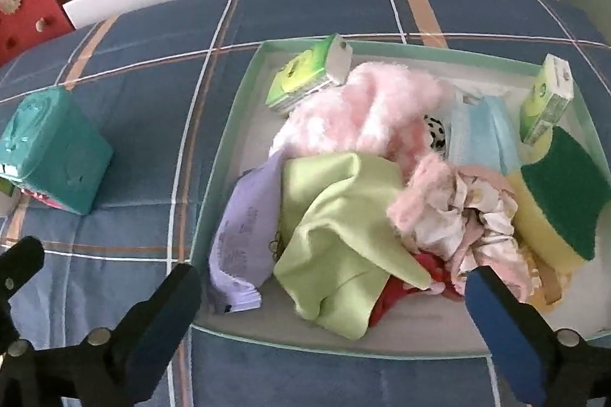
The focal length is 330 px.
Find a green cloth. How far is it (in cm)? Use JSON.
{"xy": [336, 223], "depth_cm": 16.3}
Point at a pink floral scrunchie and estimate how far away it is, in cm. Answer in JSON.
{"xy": [460, 218], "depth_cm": 16.2}
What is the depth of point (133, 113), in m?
0.277
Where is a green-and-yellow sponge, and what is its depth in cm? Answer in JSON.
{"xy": [563, 201], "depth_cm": 16.5}
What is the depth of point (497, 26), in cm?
32.8
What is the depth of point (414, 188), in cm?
15.7
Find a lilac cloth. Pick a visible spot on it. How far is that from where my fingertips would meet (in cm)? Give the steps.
Where the fingertips would meet: at (332, 262), depth ≈ 12.9 cm
Lilac cloth: at (244, 234), depth ≈ 17.4 cm
Ahead = object depth - fingertip depth = 17.4 - 12.9 = 4.5 cm
Right of the fingertips ≈ -4.8 cm
Down from the fingertips ≈ -0.2 cm
Total distance = √(ahead² + right² + down²) = √(4.5² + (-4.8)² + (-0.2)²) = 6.6 cm
